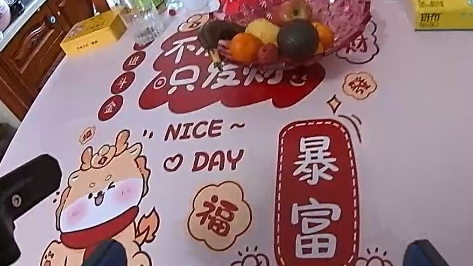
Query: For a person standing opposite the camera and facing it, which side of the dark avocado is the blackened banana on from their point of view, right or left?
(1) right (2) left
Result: 1
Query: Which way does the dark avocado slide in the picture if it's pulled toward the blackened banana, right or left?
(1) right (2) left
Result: 2
